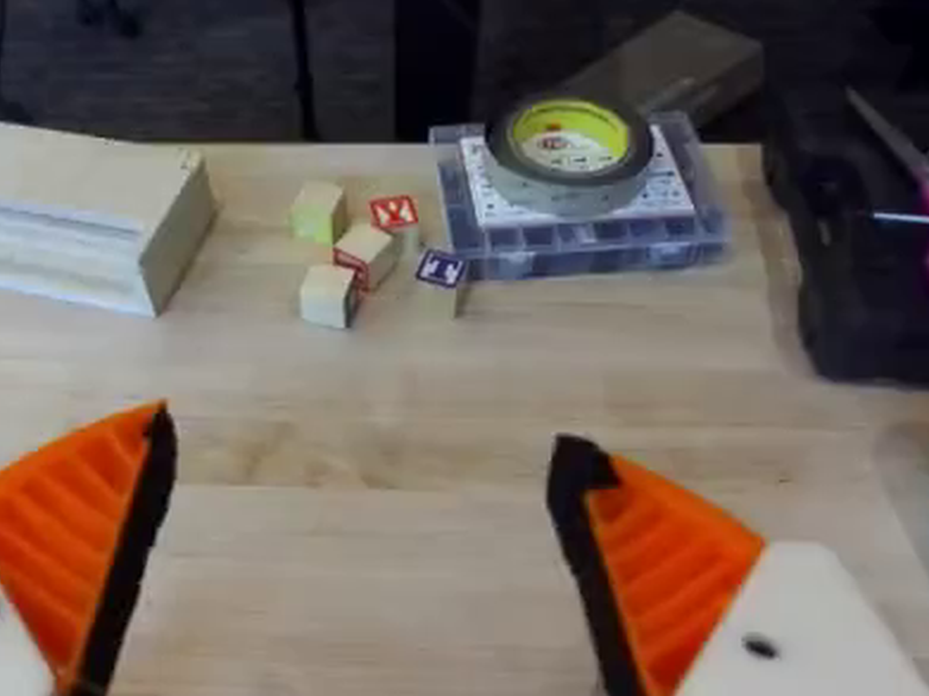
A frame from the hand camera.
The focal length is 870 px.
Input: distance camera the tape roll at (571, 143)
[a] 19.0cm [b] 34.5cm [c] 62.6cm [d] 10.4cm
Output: [c] 62.6cm
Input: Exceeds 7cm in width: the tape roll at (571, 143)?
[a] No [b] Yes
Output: [b] Yes
